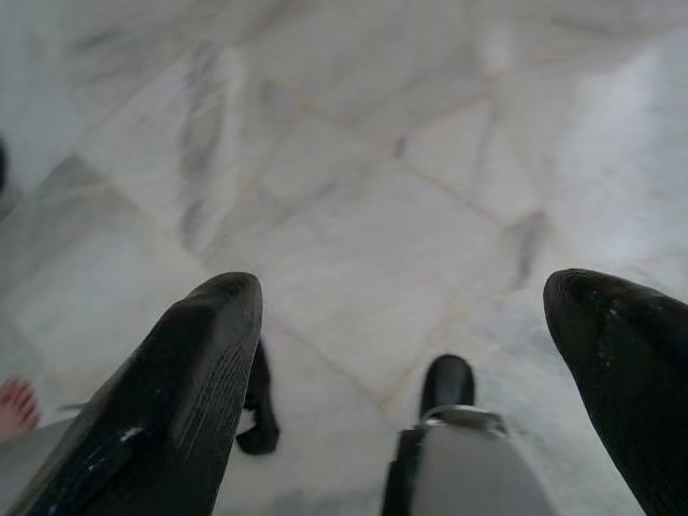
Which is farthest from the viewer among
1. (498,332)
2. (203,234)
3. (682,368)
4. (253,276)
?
(203,234)

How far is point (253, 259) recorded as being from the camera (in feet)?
2.27

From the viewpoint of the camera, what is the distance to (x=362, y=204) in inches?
26.21

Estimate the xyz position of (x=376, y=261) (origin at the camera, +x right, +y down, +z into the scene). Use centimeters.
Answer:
(4.8, 0.3, 64.7)

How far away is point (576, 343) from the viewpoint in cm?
8.7

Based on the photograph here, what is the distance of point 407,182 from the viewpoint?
657mm

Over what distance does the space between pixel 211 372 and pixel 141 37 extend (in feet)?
3.16

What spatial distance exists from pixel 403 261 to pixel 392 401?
20.0cm

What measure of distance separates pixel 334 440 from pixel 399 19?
0.71 metres

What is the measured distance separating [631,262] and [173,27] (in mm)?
878

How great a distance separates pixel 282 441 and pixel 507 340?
0.36 metres

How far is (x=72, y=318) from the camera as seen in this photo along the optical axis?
0.81m

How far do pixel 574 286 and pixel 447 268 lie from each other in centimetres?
54.5

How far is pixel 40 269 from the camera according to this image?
2.738ft

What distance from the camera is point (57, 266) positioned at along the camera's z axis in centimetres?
82.6

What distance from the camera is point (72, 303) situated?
809 millimetres

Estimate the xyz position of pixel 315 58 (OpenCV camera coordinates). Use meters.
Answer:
(-0.052, -0.366, 0.783)

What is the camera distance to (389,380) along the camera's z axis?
619 millimetres

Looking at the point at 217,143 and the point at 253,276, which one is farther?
the point at 217,143

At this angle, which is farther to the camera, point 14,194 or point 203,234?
point 14,194

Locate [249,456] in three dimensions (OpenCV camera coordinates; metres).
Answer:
(-0.142, 0.294, 0.650)

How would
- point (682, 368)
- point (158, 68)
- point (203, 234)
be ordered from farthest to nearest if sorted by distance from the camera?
point (158, 68) → point (203, 234) → point (682, 368)

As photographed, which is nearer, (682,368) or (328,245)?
(682,368)
